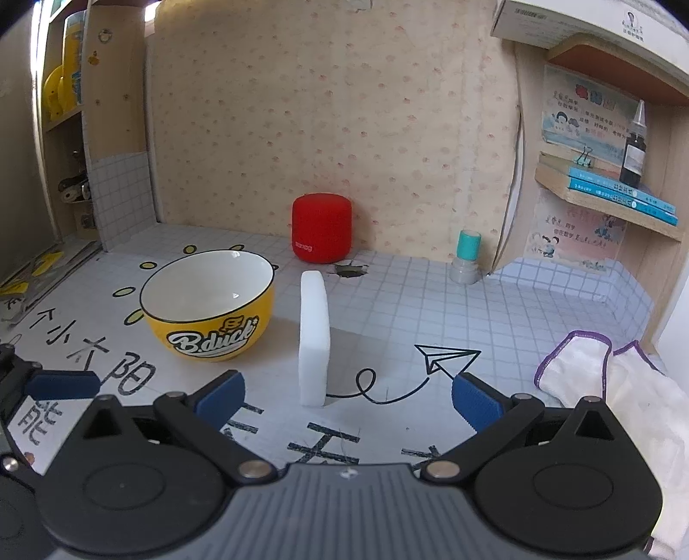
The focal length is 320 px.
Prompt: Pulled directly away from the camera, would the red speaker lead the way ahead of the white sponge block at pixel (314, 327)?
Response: yes

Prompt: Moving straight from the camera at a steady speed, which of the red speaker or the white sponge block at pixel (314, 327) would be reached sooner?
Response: the white sponge block

